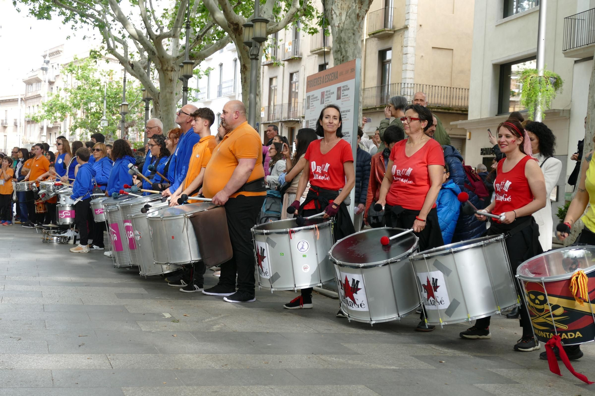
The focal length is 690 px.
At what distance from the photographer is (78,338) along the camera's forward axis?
5414 mm

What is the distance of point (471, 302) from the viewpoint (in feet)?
17.4

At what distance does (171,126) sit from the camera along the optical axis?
26.0 meters

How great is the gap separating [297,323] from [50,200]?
378 inches

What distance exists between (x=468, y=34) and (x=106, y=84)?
4457cm

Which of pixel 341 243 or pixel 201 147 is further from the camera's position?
pixel 201 147

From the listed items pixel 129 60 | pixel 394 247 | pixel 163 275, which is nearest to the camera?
pixel 394 247

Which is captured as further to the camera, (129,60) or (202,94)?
(202,94)

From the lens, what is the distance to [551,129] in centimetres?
2305

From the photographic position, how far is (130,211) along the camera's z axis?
8.38 meters

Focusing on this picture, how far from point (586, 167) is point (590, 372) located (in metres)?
1.69

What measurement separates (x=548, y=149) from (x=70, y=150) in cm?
1137

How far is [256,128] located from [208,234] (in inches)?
506

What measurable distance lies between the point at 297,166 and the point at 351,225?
3.72 ft

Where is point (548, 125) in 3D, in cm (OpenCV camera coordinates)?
(822, -238, 2248)

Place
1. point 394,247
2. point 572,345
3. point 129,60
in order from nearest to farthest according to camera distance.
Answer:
point 572,345
point 394,247
point 129,60

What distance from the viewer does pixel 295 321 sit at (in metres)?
6.55

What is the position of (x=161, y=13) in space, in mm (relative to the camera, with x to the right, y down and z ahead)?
(-5982, -8151, 30234)

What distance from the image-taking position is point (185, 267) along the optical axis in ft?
27.1

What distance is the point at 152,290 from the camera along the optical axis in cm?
816

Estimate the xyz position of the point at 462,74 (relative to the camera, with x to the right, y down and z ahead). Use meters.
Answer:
(8.16, -6.11, 33.97)

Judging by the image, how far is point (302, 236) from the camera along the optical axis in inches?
257

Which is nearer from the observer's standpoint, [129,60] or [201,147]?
[201,147]
